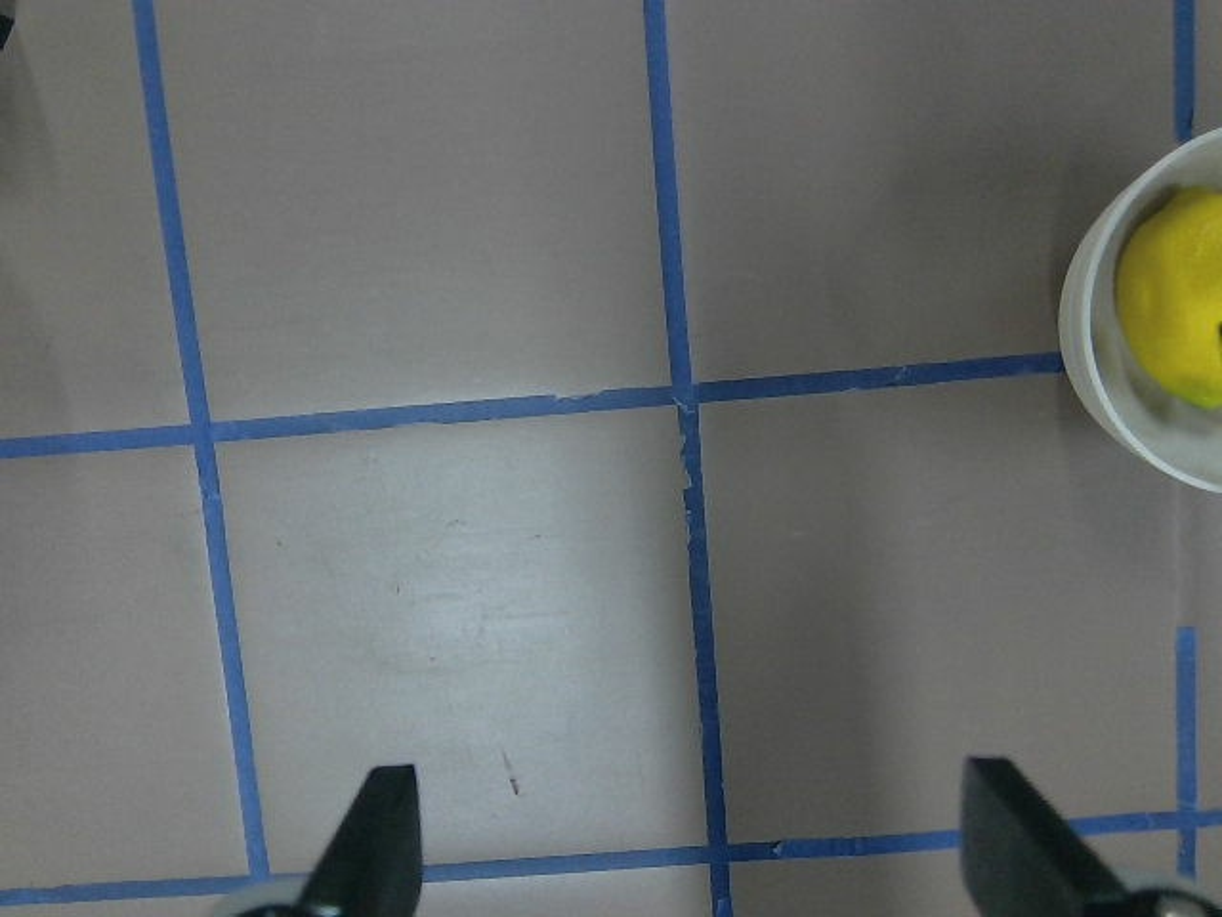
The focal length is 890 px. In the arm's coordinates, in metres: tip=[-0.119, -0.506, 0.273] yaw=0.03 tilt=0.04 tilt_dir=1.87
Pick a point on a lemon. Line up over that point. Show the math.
Lemon: pixel (1169, 272)
Where the gripper would land: (652, 536)
Error right in the image: about 0.224 m
Error up in the image: about 0.118 m
Image right, in the arm's axes = (cos(yaw), sin(yaw)) = (cos(0.03), sin(0.03)) = (1.000, 0.030)
Image up, in the arm's axes = (-sin(yaw), cos(yaw)) = (-0.030, 1.000)
Move = error right * image right + error up * image up = 0.224 * (1.000, 0.030) + 0.118 * (-0.030, 1.000) = (0.220, 0.125) m
Target = tip + move = (-0.119, -0.506) + (0.220, 0.125) = (0.101, -0.381) m
Distance to move = sqrt(0.220^2 + 0.125^2) = 0.253 m
Lined up before moving (within 0.02 m)? 0.253 >= 0.02, so no
